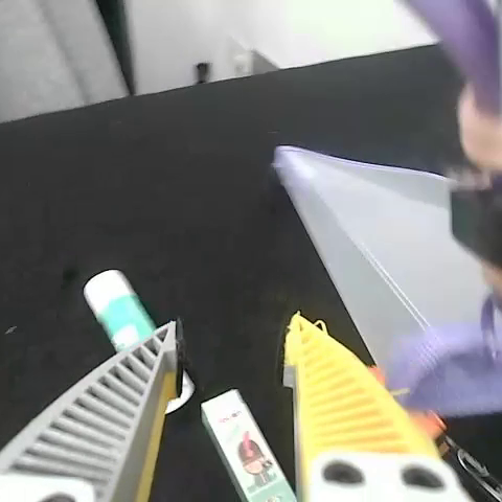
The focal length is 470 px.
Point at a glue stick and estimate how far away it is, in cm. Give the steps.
Location: (116, 305)
Edges: (98, 320), (137, 297)
Size in pixels = sqrt((137 - 98)^2 + (320 - 297)^2) = 45 px
Actual size: about 2.2 cm
Distance from the camera = focal length * actual size / size in pixels = 470 * 2.2 / 45 = 23.0 cm
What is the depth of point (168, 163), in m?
0.36
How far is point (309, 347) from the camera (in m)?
0.12
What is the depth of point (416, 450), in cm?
8.3
